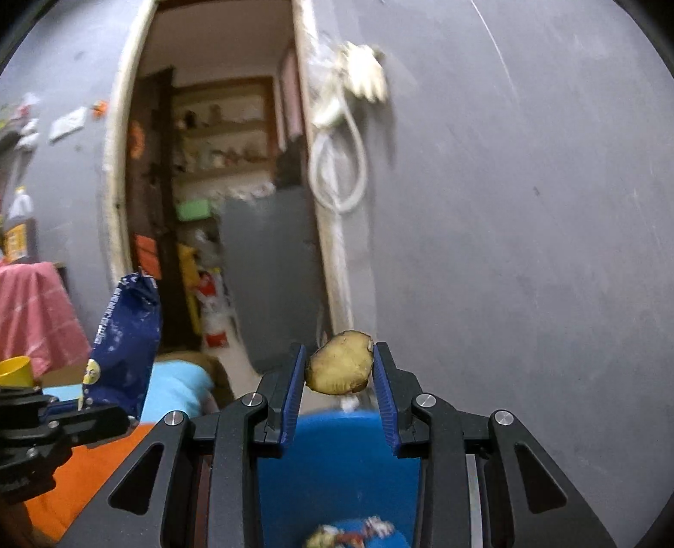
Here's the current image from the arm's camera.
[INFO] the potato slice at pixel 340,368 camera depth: 0.109 meters.
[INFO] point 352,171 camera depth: 0.830 meters.
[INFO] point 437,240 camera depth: 0.570 meters.
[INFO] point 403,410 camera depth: 0.070 meters.
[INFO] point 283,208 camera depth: 1.155 meters.
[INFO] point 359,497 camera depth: 0.337 meters.
